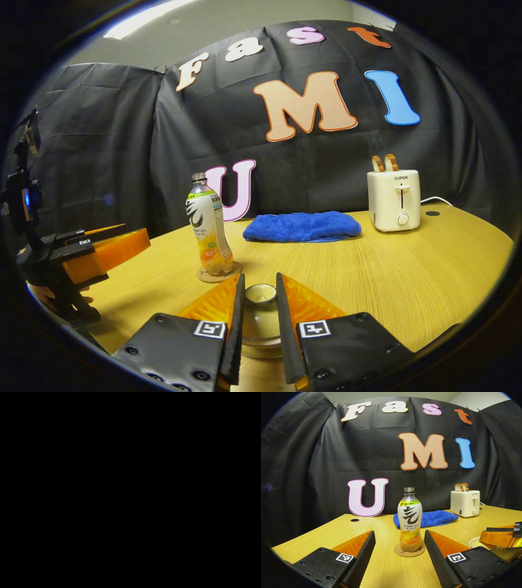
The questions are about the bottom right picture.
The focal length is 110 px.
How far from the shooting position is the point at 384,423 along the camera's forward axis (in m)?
0.660

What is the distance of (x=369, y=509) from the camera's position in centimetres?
66.4

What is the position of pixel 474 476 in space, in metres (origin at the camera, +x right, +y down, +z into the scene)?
(0.657, -0.121, 0.634)

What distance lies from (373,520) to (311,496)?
0.526 m

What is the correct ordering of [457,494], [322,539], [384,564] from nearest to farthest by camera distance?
[384,564] < [322,539] < [457,494]

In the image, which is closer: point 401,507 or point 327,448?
point 401,507

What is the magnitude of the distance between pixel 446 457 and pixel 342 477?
0.781 meters

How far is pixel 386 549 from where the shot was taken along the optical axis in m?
0.276

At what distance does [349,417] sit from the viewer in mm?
649

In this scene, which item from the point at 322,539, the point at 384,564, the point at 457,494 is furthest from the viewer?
the point at 457,494

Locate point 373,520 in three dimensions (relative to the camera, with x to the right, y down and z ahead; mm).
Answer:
(-107, 202, 573)

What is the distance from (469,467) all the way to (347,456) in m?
0.947

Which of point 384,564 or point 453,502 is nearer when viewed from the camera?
point 384,564

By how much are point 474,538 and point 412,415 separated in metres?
1.012

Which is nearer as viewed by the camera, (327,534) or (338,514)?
(327,534)

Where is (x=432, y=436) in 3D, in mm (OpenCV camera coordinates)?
(304, -463, 656)

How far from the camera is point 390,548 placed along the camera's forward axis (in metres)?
0.283

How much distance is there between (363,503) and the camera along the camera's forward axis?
2.270 ft

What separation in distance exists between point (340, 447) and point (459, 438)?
0.958 meters

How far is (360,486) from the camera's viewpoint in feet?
2.236

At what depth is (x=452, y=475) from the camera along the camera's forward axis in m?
0.661

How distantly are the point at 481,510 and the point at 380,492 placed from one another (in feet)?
2.328

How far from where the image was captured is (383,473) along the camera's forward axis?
2.232ft
